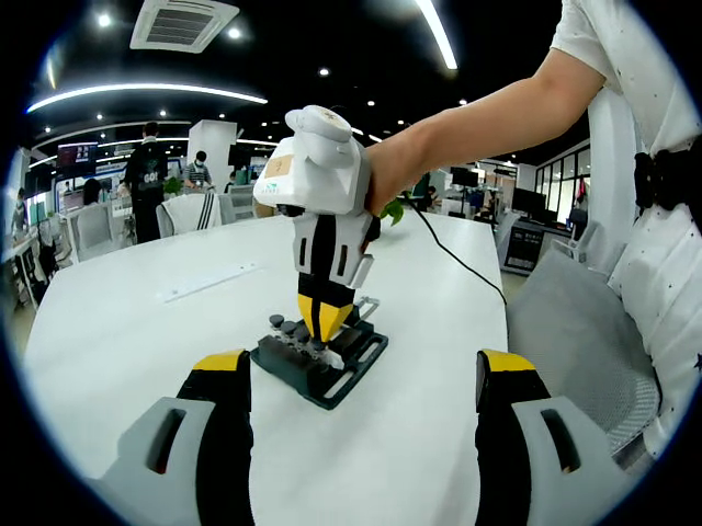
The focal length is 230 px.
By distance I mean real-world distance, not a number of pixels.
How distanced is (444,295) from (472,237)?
2.532ft

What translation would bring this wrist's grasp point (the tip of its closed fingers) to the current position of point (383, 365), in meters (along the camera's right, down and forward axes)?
(0.029, 0.088, 0.163)

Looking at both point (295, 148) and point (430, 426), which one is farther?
point (430, 426)

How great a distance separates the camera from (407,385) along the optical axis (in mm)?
244

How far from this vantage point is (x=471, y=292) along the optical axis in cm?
50.0

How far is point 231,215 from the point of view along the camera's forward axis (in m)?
1.13

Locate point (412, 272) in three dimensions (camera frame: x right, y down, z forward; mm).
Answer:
(145, 49, 608)

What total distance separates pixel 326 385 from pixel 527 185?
292.52 inches

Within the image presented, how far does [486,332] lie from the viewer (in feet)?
1.13

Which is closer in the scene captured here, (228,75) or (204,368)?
(204,368)

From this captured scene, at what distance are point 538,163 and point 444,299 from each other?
23.539 feet

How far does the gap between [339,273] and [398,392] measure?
162 millimetres

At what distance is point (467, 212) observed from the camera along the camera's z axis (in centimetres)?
470.7

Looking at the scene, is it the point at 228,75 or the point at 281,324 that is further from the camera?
the point at 228,75

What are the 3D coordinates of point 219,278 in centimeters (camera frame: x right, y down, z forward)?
(-32.9, 5.9, 47.7)

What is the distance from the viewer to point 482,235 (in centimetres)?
120.8

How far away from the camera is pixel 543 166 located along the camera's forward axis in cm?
468.7

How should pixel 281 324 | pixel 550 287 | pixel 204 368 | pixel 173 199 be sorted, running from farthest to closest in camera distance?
1. pixel 173 199
2. pixel 550 287
3. pixel 281 324
4. pixel 204 368

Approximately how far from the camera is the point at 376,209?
0.20 m

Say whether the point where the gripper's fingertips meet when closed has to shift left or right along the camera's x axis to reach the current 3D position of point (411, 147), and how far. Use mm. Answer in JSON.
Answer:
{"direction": "right", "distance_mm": 43}

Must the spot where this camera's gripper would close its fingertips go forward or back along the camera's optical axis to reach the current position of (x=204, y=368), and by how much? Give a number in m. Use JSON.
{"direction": "back", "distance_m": 0.048}

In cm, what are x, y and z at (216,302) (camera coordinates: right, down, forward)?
(-27.5, 9.5, 38.0)

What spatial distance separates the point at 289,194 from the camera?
5.48 inches

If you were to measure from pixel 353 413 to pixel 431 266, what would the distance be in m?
0.52

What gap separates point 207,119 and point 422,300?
6221mm

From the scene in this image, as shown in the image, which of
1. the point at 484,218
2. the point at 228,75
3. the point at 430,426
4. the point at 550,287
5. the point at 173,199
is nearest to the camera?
the point at 430,426

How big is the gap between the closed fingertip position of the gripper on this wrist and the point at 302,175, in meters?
0.12
